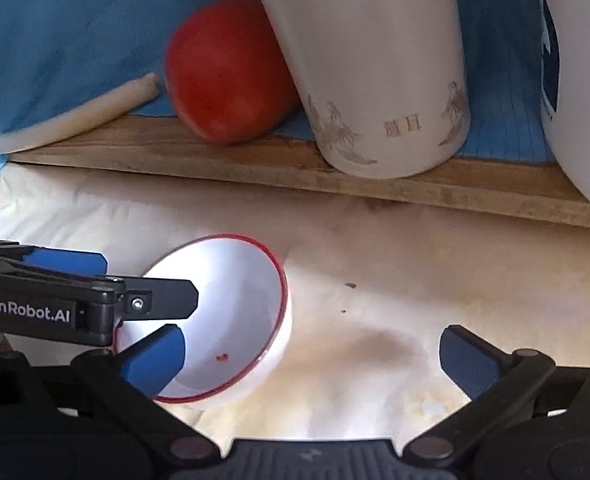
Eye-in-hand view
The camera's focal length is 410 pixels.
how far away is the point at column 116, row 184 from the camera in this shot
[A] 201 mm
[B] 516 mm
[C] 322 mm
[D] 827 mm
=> [C]
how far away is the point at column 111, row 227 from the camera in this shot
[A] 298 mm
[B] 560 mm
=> [A]
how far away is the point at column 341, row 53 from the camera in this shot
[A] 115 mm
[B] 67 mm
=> [A]
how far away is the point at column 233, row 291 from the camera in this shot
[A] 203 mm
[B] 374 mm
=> [A]
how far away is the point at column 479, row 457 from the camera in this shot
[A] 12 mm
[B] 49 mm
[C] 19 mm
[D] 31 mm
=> [B]
